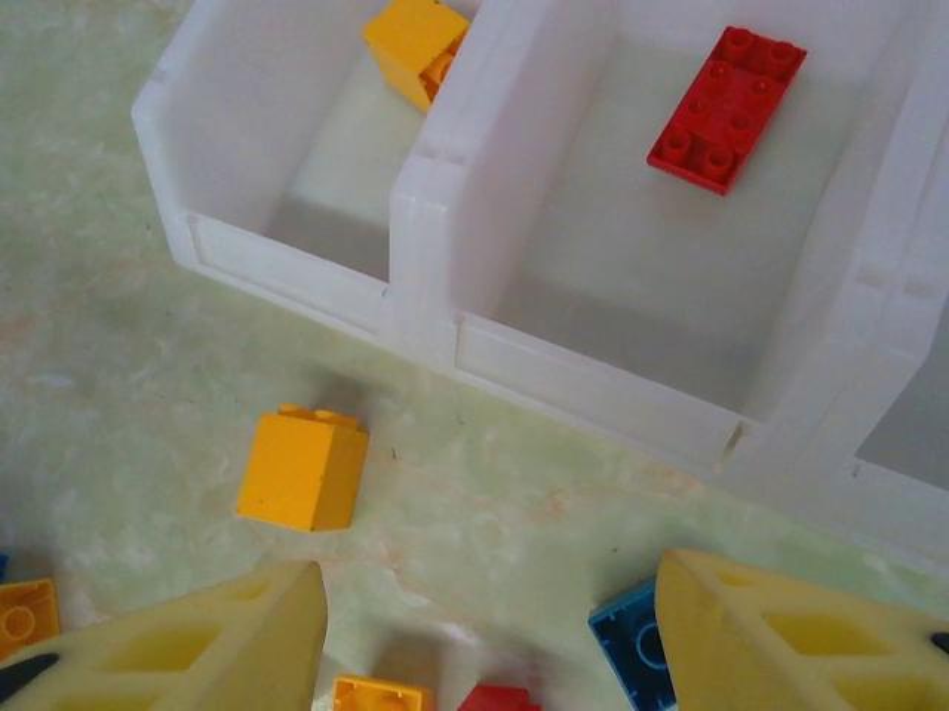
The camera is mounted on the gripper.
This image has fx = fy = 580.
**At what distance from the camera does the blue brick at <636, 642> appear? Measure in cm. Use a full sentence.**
Along the camera's viewing axis, the blue brick at <636, 642> is 17.8 cm out.

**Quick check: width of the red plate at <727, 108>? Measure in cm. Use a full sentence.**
The estimated width of the red plate at <727, 108> is 3.2 cm.

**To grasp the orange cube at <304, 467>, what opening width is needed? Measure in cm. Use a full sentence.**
The true width of the orange cube at <304, 467> is 4.3 cm.

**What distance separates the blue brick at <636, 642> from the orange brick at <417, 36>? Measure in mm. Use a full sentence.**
The 3D distance between the blue brick at <636, 642> and the orange brick at <417, 36> comes to 243 mm.

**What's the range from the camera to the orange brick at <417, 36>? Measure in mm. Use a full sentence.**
The orange brick at <417, 36> lies at roughly 239 mm from the camera.

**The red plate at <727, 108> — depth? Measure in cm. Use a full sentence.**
The range from the camera to the red plate at <727, 108> is 21.2 cm.

